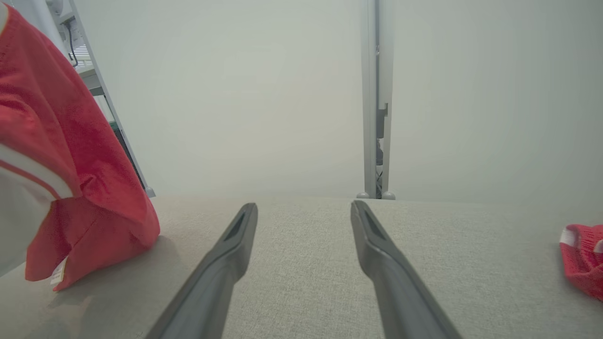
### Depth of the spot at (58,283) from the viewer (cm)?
29.8 cm

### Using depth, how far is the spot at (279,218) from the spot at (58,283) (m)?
0.314 m

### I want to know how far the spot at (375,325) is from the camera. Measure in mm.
200 mm

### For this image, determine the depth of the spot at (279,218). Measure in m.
0.388 m

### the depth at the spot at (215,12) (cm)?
62.0 cm

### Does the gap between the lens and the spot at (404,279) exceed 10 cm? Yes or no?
No

